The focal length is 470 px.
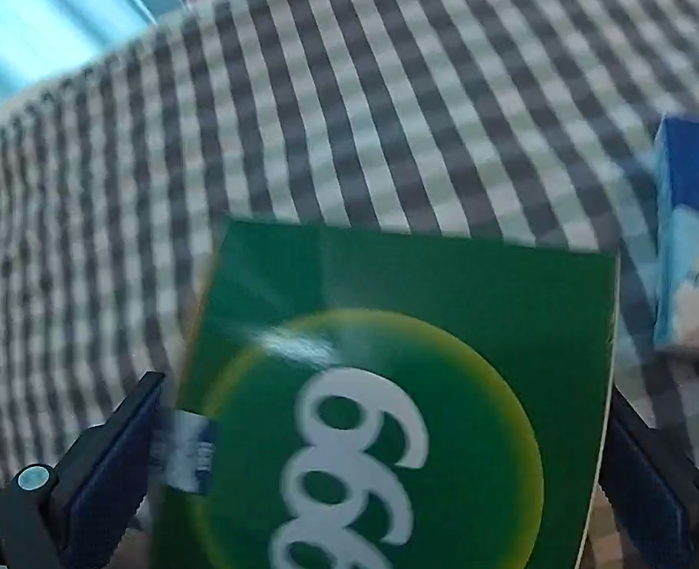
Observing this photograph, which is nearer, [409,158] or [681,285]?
[681,285]

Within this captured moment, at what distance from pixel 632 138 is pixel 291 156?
12.8 cm

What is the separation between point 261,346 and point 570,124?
0.128m

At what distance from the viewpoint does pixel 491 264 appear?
0.085 meters

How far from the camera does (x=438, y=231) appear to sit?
15.2 centimetres

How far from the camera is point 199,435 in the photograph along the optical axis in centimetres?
8.8

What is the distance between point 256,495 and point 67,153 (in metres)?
0.242

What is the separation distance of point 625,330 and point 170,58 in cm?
24.6

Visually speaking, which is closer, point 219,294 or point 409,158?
point 219,294

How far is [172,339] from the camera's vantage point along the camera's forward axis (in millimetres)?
171

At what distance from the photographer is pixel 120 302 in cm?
18.7

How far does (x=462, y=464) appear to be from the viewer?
76 millimetres

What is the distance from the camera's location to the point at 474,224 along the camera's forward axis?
0.149 meters

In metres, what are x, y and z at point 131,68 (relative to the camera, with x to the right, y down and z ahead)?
(-0.127, -0.120, 0.231)

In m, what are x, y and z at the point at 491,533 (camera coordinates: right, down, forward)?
(0.024, 0.044, 0.072)

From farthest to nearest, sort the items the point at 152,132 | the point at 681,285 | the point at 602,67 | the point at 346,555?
the point at 152,132 → the point at 602,67 → the point at 681,285 → the point at 346,555

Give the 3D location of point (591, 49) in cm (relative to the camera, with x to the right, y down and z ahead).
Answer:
(9.3, -8.9, 14.8)

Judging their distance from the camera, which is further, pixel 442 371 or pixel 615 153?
pixel 615 153

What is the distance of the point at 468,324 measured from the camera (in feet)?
0.272

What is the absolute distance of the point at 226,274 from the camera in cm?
9.6

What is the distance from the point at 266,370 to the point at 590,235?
0.107 metres

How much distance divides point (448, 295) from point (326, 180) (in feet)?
0.327

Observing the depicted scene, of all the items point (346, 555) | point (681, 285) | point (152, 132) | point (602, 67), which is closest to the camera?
point (346, 555)
